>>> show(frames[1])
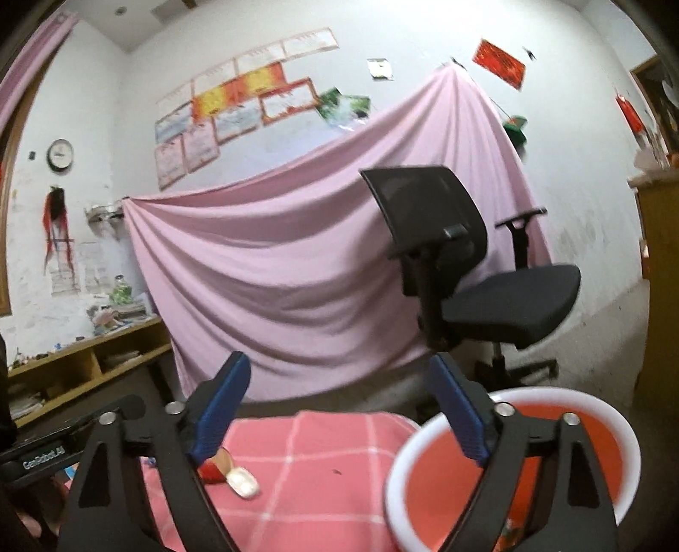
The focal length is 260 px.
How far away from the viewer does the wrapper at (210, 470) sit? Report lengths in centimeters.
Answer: 21.1
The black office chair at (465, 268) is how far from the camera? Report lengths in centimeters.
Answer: 90.4
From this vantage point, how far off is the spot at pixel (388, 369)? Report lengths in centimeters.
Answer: 100.4
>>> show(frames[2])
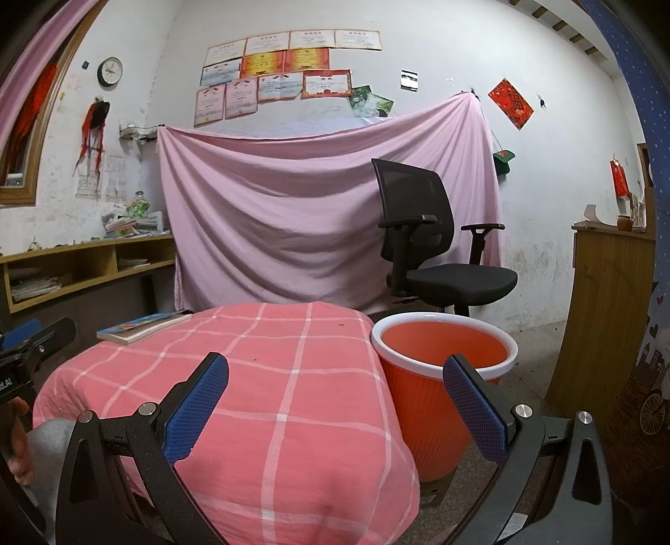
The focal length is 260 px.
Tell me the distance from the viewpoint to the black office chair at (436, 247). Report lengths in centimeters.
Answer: 117.3
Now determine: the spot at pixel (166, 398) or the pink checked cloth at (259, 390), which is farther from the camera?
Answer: pink checked cloth at (259, 390)
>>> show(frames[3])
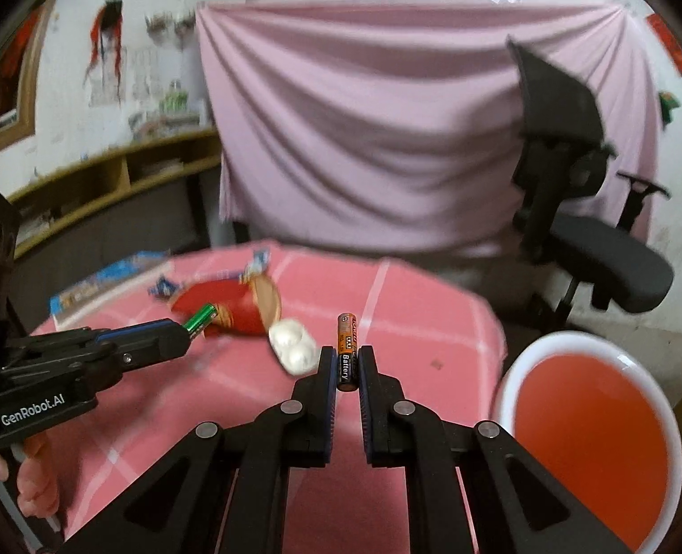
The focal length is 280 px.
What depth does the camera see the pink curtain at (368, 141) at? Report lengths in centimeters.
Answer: 82.7
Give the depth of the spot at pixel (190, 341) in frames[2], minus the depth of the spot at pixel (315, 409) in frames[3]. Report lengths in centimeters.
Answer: 29.2
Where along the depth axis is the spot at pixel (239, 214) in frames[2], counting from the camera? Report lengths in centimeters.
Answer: 117.3
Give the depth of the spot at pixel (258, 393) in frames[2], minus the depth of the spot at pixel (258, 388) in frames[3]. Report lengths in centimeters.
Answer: 7.9
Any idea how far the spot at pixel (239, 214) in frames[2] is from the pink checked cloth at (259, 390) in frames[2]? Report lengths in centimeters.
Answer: 108.7
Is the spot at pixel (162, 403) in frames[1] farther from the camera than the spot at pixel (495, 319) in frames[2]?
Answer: no
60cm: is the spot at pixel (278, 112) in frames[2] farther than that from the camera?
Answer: yes
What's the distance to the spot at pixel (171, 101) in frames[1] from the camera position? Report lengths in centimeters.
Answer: 106.8
